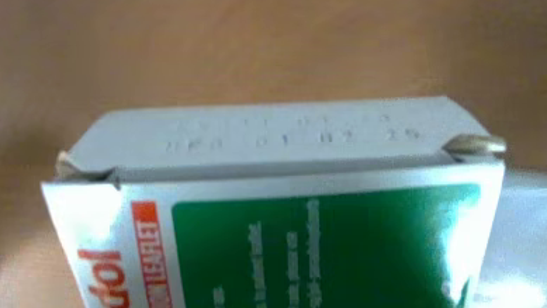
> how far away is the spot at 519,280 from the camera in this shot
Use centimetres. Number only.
22.8
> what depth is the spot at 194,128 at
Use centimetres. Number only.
6.2
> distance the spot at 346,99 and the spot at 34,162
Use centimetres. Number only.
13.7
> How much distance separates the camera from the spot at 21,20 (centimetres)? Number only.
18.8
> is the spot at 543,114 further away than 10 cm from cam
yep
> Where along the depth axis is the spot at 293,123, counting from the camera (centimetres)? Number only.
6.2
